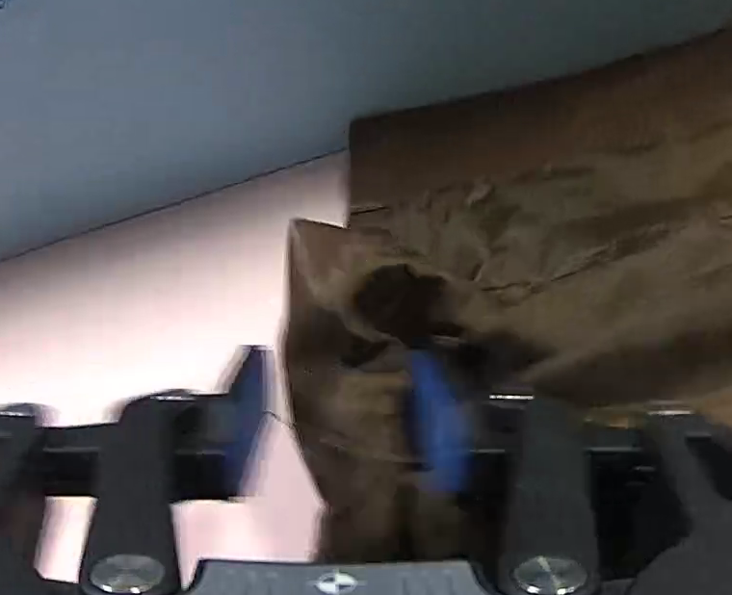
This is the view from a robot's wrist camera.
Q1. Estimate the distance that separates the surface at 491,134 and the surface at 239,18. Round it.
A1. 11 cm

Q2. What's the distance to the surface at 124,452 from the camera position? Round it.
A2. 9 cm

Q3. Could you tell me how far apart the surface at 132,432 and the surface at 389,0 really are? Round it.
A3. 22 cm

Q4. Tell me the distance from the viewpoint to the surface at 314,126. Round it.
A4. 30 cm

